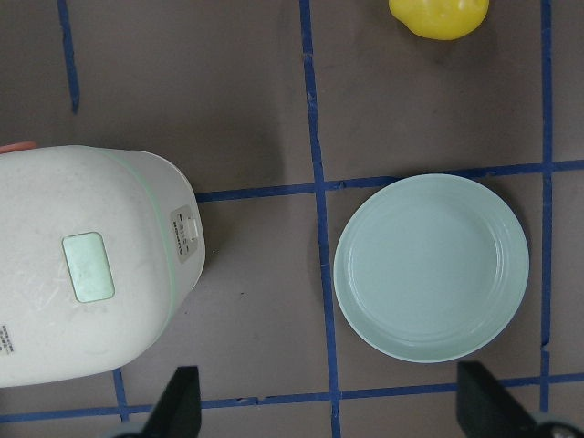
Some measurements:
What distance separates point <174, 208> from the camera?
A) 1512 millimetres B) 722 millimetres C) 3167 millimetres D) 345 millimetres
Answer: D
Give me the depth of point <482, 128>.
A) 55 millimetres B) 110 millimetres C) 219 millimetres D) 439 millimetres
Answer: D
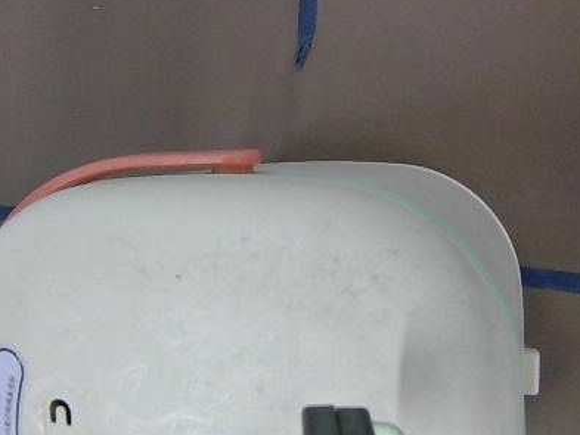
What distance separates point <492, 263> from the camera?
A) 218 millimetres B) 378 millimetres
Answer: A
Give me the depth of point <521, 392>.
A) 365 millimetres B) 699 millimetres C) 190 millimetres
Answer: C
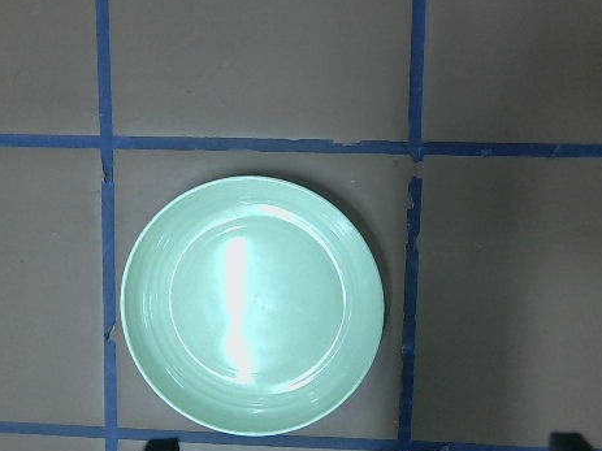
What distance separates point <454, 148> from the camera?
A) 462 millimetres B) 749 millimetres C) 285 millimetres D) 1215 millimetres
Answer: A
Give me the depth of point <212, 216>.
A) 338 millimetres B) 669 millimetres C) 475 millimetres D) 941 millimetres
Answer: C
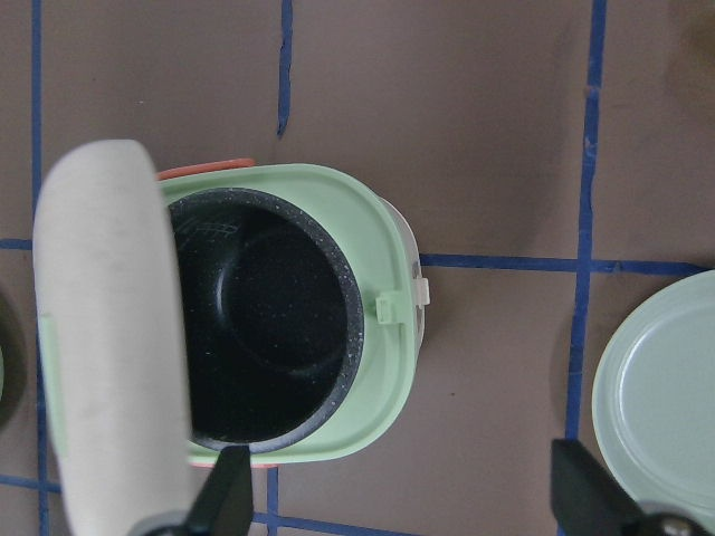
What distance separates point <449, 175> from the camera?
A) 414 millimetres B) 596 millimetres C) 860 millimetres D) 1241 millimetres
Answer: A
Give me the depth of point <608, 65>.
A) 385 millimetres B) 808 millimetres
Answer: A
